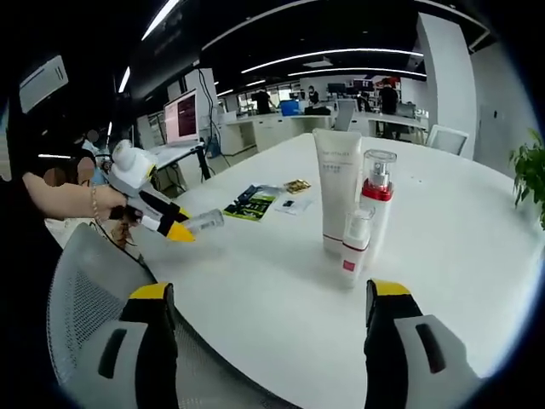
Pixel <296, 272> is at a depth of 260 mm.
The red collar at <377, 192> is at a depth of 177 mm.
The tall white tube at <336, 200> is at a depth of 228 mm.
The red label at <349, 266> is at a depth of 190 mm.
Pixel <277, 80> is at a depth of 4776 mm.
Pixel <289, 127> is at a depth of 2547 mm.
